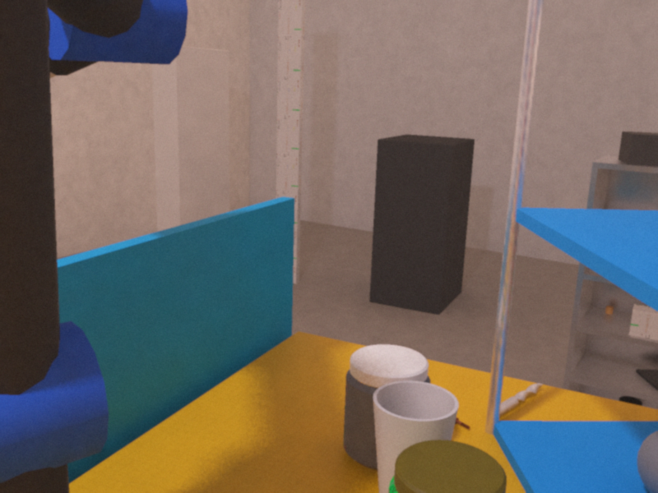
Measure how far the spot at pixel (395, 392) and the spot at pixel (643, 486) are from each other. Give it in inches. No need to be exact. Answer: 10 in
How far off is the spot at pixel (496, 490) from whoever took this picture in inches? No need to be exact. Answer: 16 in
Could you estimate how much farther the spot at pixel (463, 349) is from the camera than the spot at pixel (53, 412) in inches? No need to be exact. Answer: 88 in
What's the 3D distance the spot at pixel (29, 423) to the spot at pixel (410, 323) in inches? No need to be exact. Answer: 102 in
